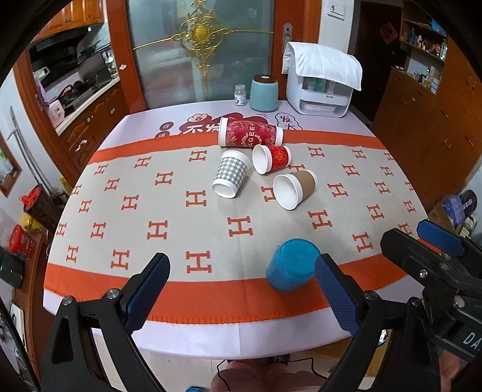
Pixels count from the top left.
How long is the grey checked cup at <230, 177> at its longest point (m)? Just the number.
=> 0.105
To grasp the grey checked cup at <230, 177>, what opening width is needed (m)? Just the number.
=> 0.061
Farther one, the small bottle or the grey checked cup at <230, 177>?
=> small bottle
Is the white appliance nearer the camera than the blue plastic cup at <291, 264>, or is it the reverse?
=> blue plastic cup
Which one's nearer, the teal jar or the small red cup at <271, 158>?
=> small red cup
